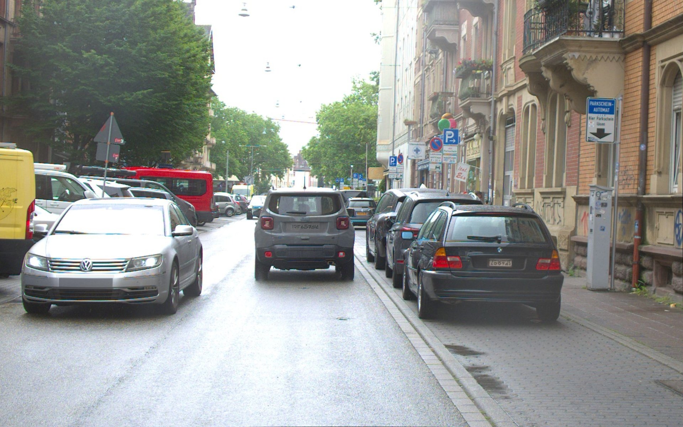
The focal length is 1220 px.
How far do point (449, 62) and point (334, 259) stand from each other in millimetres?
32122

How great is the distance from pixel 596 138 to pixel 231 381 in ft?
38.3

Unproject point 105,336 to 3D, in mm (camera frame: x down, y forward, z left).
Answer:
(1432, 13830, 2653)

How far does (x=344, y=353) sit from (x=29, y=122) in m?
49.2

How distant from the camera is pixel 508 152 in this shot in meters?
35.6

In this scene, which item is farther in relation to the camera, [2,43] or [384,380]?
[2,43]

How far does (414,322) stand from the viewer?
14558 mm

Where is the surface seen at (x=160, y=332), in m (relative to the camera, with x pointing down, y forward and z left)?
(1.32, 13.12, 1.93)

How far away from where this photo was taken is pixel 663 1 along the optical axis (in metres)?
19.7

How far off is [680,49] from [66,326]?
34.2 ft

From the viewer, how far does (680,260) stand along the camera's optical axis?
1833 cm

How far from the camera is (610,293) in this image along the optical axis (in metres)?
19.7

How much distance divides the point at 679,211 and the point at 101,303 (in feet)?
29.2

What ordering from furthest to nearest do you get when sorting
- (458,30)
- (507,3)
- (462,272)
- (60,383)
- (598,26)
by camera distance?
(458,30) → (507,3) → (598,26) → (462,272) → (60,383)

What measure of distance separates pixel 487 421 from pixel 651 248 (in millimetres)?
12032

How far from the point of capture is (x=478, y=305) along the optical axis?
14.3 m

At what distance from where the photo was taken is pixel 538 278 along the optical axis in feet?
46.4

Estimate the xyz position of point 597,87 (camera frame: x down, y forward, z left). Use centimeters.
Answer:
(-226, 2282, -483)

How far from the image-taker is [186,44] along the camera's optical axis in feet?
184

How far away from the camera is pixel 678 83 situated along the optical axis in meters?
19.1

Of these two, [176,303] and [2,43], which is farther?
[2,43]

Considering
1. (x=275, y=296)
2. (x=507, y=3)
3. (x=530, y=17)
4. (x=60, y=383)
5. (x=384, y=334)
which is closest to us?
(x=60, y=383)

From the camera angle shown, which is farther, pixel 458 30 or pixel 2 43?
pixel 2 43
